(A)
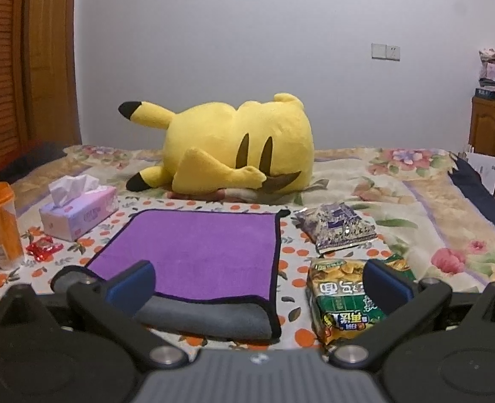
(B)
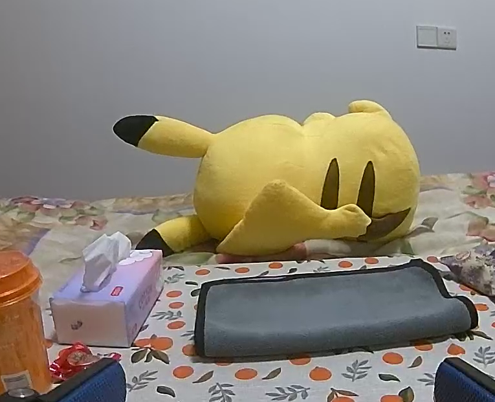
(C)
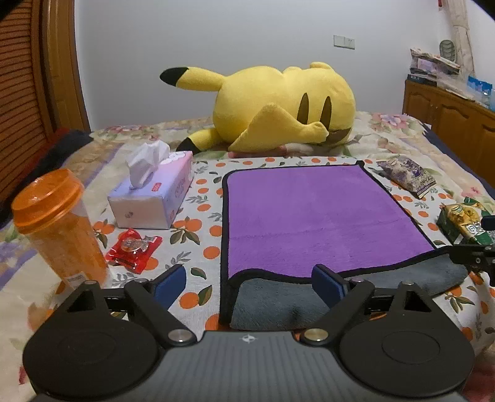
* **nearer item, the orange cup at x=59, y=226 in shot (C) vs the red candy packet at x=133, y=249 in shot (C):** the orange cup
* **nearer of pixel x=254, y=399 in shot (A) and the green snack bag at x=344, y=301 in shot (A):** pixel x=254, y=399 in shot (A)
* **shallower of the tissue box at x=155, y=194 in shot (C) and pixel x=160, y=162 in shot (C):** the tissue box at x=155, y=194 in shot (C)
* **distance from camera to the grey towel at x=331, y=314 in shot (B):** 49.9 cm
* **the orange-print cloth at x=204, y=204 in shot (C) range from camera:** 35.3 cm
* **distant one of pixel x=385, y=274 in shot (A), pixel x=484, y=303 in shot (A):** pixel x=385, y=274 in shot (A)
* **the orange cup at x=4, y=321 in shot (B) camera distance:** 33.7 cm
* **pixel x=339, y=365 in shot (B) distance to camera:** 43.3 cm
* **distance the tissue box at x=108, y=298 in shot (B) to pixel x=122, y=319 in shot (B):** 2.6 cm
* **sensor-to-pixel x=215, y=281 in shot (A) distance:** 42.5 cm
